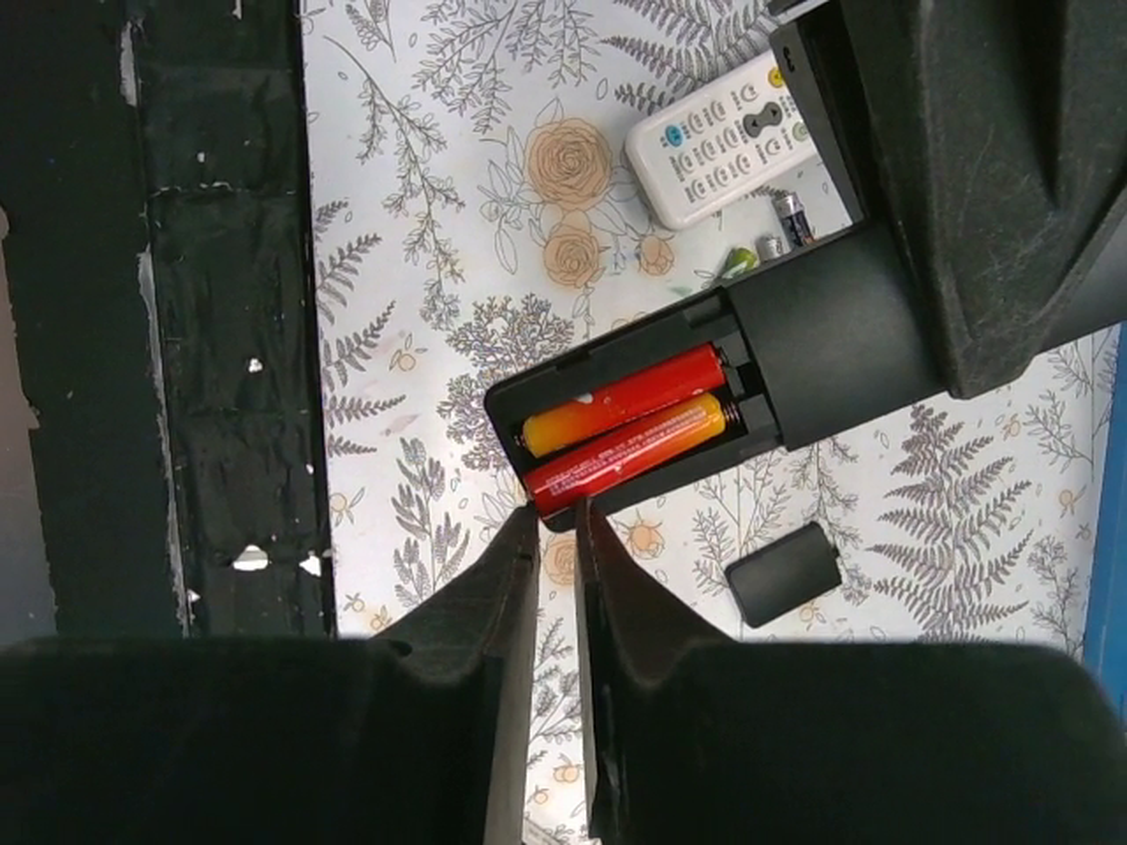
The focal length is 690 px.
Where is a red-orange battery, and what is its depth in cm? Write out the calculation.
Location: (691, 374)
Opposite edges: (524, 440), (720, 361)
Span in the image = sqrt((720 - 524)^2 + (440 - 361)^2) = 211 px
Actual span: about 4.3 cm
Depth = focal length * actual span / span in the image = 690 * 4.3 / 211 = 14.1 cm
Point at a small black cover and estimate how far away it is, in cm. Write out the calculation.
Location: (793, 571)
Opposite edges: (736, 599), (835, 550)
Span in the image = sqrt((835 - 736)^2 + (599 - 550)^2) = 110 px
Actual span: about 5.9 cm
Depth = focal length * actual span / span in the image = 690 * 5.9 / 110 = 37.0 cm
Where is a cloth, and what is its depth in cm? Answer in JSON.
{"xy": [486, 236], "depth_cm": 31.2}
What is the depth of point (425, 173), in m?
0.30
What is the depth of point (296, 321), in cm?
30.8
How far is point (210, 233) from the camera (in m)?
0.30
